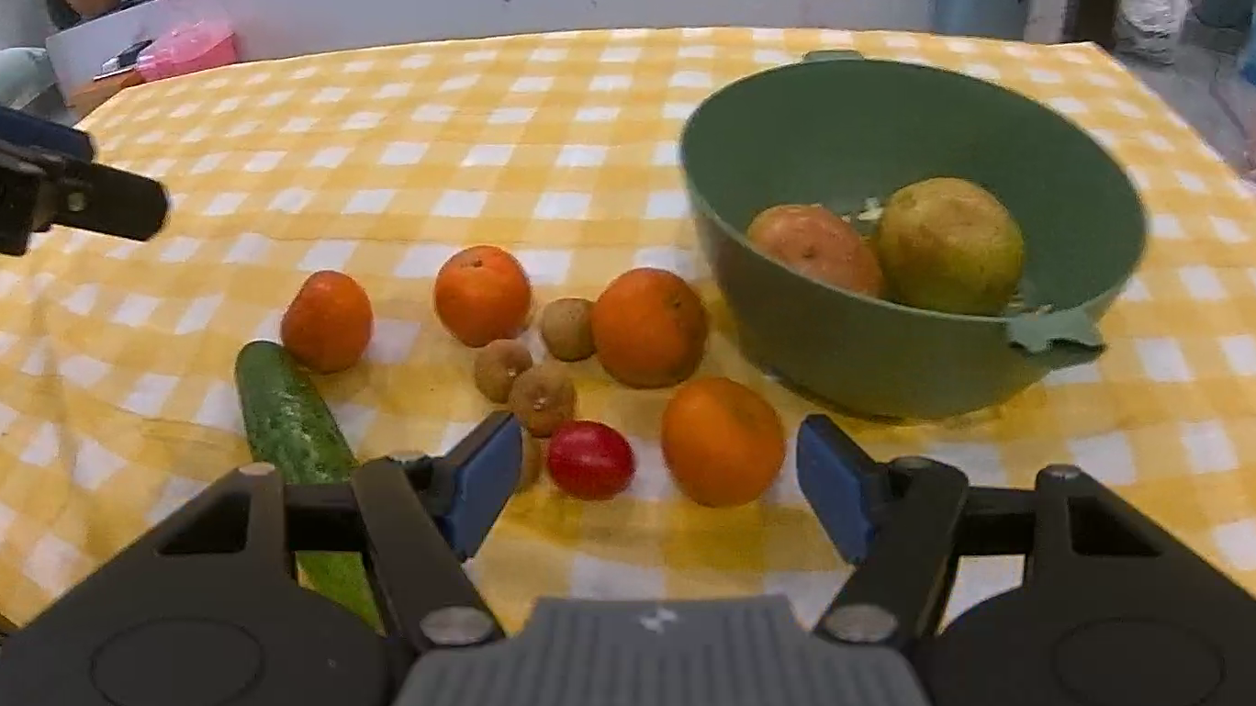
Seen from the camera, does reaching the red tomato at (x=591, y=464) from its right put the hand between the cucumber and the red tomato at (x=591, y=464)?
no
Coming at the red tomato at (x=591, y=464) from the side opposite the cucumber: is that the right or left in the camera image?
right
